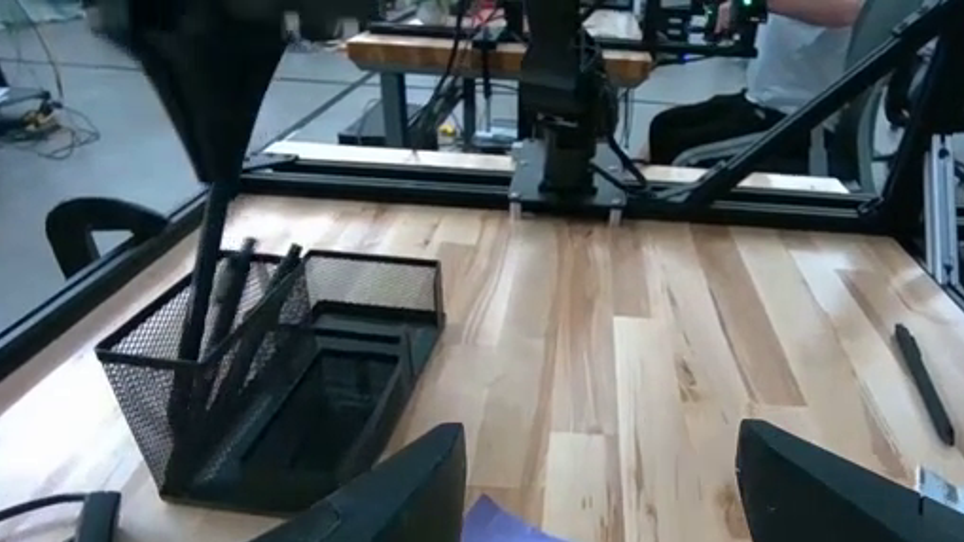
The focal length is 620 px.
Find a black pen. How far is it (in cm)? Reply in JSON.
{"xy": [908, 347], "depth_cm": 48.9}
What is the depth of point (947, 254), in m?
0.602
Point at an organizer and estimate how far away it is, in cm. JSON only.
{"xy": [277, 433], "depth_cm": 35.5}
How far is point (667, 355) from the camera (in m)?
0.471
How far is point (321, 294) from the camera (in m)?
0.503
